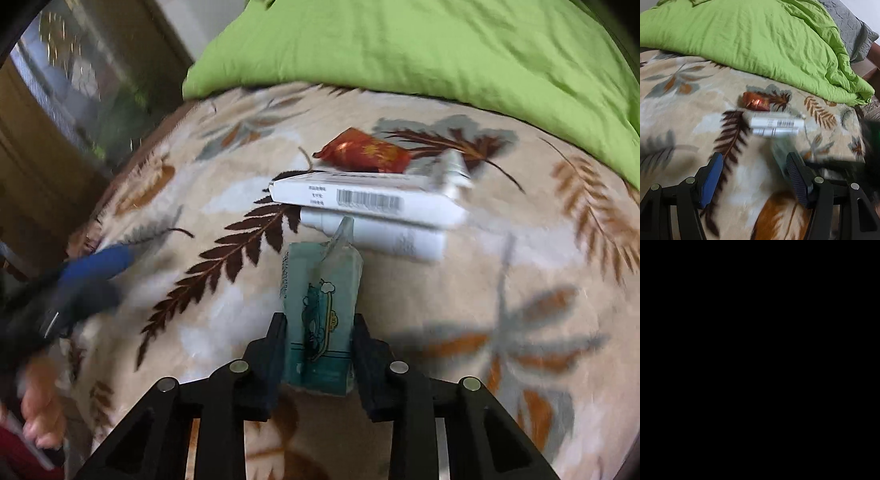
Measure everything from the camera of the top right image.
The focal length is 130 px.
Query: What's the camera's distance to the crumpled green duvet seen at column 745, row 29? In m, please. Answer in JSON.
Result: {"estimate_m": 0.331}
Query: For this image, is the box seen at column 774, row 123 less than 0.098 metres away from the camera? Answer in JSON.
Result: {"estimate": false}
